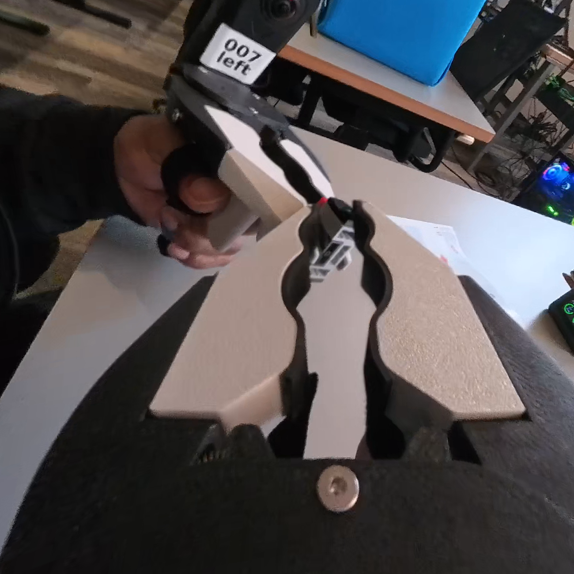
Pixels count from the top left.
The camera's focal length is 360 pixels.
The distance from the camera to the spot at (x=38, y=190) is 25.3cm.
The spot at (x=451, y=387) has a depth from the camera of 6.8cm.
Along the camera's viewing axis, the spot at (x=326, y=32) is 93.3cm out.
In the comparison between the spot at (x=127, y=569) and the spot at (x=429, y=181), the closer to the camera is the spot at (x=127, y=569).
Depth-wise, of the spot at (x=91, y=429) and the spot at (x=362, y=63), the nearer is the spot at (x=91, y=429).
